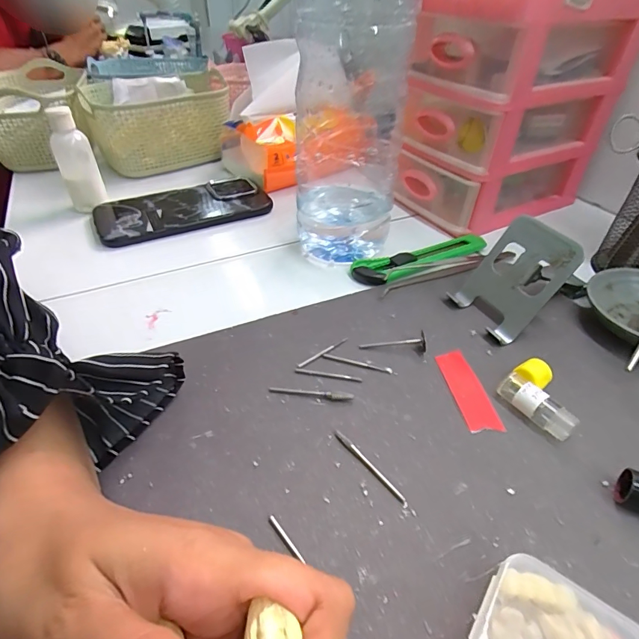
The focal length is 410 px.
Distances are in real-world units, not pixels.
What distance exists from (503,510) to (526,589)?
43mm

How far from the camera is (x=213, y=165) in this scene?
0.535m

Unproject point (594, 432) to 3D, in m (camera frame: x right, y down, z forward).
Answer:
(0.157, 0.064, 0.235)

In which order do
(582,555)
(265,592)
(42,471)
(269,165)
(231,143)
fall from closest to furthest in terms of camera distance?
(265,592) < (42,471) < (582,555) < (269,165) < (231,143)

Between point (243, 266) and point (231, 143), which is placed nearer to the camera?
point (243, 266)

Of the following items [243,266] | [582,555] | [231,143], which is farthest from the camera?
[231,143]

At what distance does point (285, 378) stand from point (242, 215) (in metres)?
0.224

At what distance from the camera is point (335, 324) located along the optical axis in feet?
0.989

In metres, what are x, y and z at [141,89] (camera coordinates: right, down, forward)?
(-0.230, -0.297, 0.534)

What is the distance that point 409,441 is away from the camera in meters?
0.229

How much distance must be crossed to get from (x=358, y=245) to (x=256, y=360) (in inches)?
7.05

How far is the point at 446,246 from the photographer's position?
37.6cm

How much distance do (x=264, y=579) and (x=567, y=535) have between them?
0.513 feet

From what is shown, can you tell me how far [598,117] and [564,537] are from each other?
0.389m

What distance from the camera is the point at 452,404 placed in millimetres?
250

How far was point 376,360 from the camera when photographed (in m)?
0.277

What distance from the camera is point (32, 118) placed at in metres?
0.466

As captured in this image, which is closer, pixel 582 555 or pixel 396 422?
pixel 582 555

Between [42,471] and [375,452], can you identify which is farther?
[375,452]

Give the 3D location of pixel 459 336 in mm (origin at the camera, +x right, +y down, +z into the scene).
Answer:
(100, 12, 295)

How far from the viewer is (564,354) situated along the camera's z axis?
281mm

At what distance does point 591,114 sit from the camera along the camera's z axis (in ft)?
1.297

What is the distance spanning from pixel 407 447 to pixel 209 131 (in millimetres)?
452
